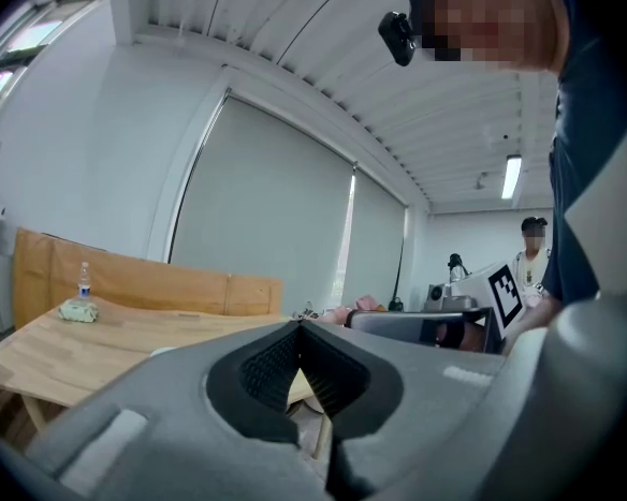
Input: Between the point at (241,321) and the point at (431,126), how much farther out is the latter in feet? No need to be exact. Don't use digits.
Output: Two feet
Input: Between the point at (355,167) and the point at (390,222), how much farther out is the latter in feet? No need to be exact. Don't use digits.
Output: Two feet
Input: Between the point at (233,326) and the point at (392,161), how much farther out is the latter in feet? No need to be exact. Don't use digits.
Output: Six feet
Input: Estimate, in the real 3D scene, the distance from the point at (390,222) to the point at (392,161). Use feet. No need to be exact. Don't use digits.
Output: Four feet
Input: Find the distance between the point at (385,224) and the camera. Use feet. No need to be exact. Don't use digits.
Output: Nine feet
